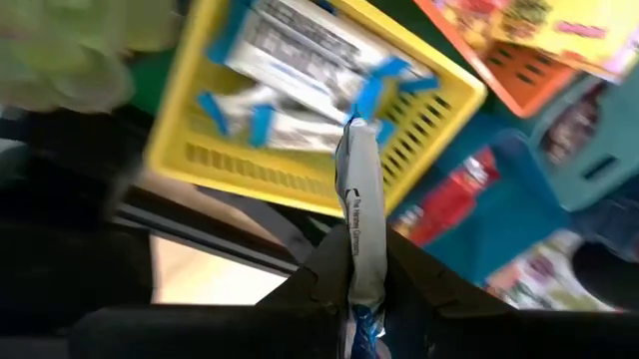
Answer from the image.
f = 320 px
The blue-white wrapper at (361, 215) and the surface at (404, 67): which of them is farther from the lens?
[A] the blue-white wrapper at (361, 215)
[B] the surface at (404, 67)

B

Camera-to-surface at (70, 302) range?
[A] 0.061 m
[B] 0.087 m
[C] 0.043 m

B

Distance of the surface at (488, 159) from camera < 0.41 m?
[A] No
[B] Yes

B

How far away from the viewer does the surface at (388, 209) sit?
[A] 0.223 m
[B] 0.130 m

A

